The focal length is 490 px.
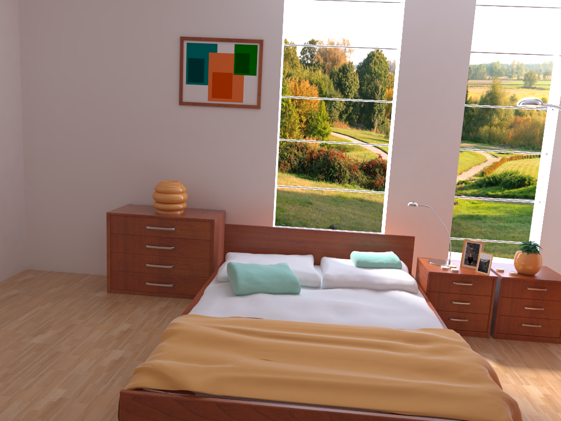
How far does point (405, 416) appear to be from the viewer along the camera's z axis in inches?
68.5

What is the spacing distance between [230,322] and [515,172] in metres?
4.30

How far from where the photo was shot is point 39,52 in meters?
3.86

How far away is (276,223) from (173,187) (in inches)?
98.9

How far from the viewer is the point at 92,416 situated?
7.02 feet

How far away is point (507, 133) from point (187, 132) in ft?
11.9

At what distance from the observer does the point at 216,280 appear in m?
3.14

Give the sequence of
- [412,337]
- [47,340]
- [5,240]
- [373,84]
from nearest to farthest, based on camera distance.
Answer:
[412,337] → [47,340] → [5,240] → [373,84]

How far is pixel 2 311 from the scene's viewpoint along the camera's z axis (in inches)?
127

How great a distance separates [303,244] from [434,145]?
49.6 inches

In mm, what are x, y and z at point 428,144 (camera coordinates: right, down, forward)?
(1133, -506, 3727)

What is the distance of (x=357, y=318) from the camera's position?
8.48 ft

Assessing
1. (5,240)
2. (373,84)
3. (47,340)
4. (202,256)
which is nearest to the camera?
(47,340)

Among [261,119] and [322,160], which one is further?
[322,160]

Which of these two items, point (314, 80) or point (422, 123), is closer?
point (422, 123)

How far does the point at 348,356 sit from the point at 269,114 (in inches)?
87.2

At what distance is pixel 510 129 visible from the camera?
540 cm

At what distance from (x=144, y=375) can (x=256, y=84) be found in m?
2.49

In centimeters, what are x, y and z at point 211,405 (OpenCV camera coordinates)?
(-25, 71, 178)

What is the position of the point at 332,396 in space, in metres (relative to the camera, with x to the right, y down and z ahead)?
(0.20, 0.70, 1.82)

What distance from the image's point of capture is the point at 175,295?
3.65 meters

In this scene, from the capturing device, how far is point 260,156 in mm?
3844

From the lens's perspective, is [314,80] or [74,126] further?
[314,80]
